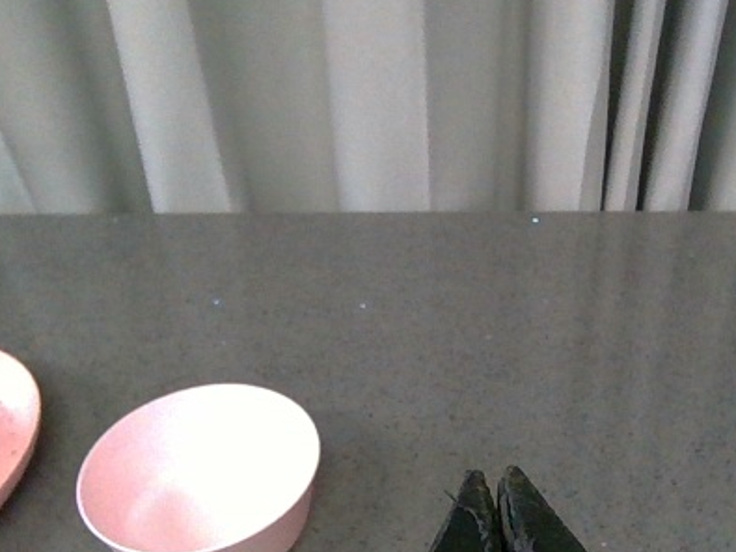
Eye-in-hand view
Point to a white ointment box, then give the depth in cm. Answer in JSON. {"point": null, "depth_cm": null}
Please report the distance between the lens and the surface at 386,383. Use cm. Answer in JSON. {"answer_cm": 50.0}
Please report the distance between the lens and the surface at 71,155. Use cm. Answer in JSON. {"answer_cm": 75.7}
Point to the pale pleated curtain, then give the depth in cm. Answer in JSON. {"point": [399, 36], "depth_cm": 64.4}
